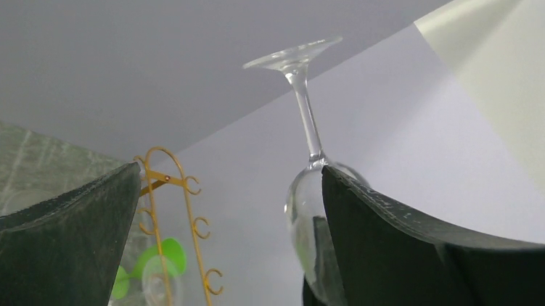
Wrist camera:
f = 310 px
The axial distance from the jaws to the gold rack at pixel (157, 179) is 152 mm.
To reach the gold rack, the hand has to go left.
